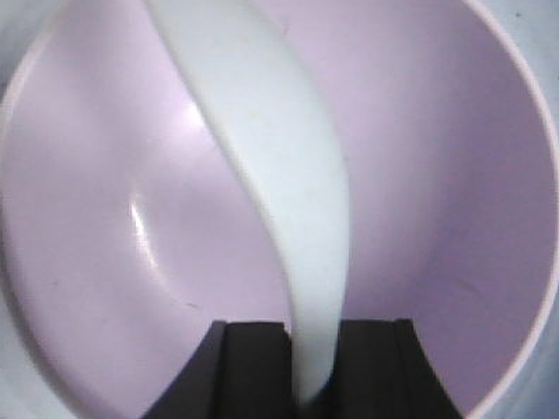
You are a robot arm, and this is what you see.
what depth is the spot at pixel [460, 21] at About 180 mm
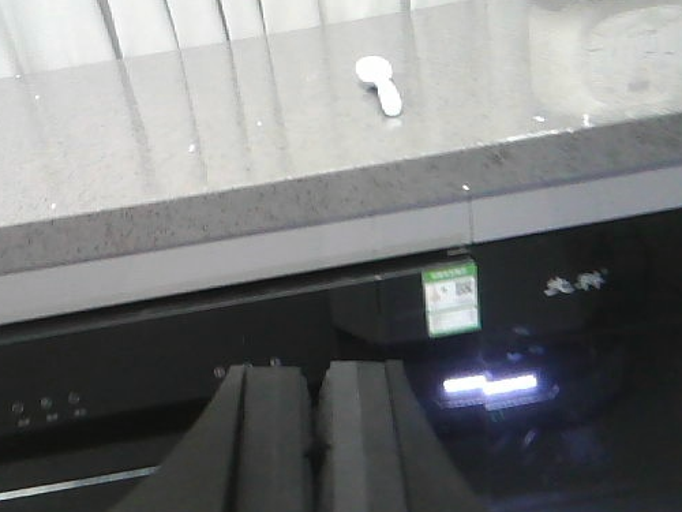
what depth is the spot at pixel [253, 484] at About 90 mm
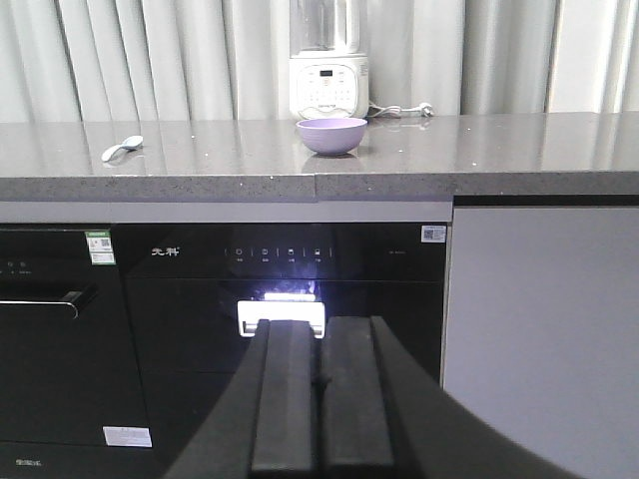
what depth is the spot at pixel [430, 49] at About 1350 mm
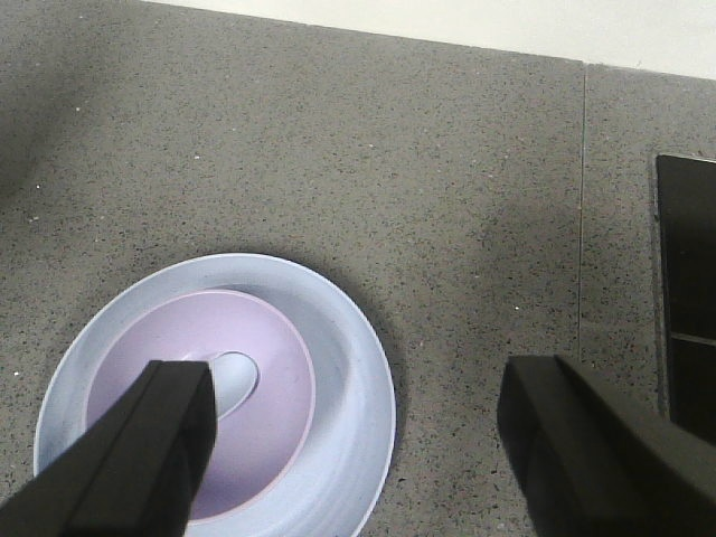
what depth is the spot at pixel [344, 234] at About 447 mm
